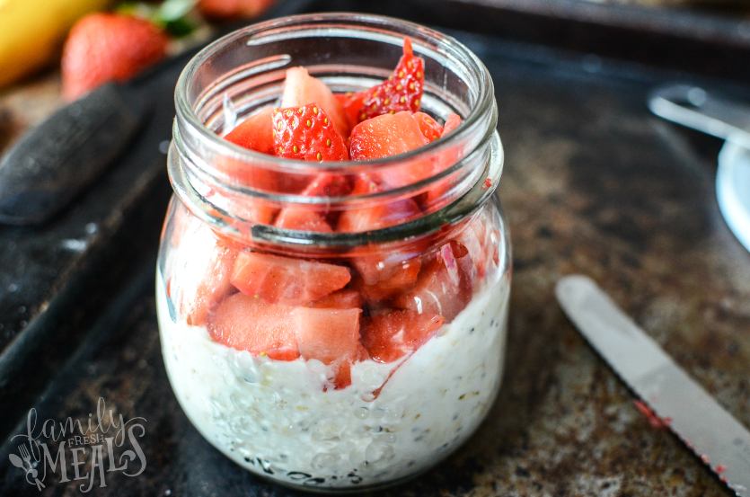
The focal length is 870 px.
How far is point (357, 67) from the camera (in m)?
0.242
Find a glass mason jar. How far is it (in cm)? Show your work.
Location: (344, 290)
Endpoints: (326, 17), (340, 488)
Size in the image = √((340 − 326)² + (488 − 17)²) = 471 px
Real size ≈ 10.6 cm
Depth = focal length × real size ÷ size in the image = 870 × 10.6 ÷ 471 = 19.6 cm
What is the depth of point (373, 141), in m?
0.197
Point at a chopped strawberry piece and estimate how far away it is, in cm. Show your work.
Location: (286, 278)
Endpoints: (232, 273), (348, 282)
Size in the image = √((348 − 232)² + (282 − 273)²) = 116 px
Real size ≈ 2.5 cm
Depth = focal length × real size ÷ size in the image = 870 × 2.5 ÷ 116 = 18.8 cm
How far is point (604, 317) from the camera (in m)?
0.266
